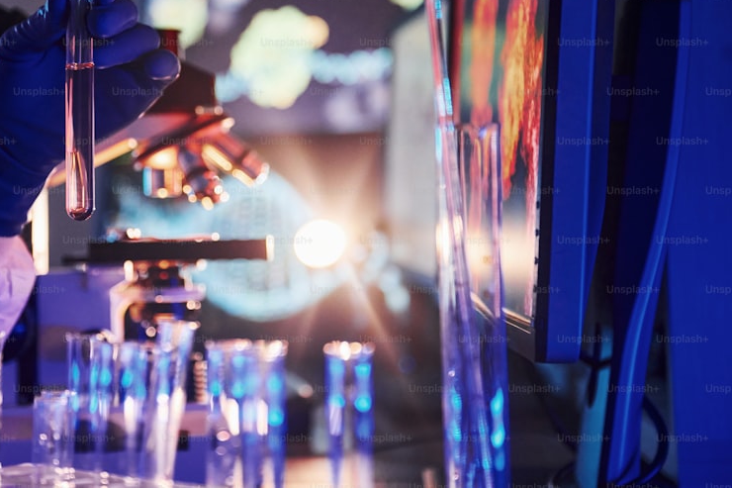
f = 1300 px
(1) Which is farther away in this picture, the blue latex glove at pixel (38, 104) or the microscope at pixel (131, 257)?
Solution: the microscope
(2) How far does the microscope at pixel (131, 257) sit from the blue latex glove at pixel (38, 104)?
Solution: 7.3 inches
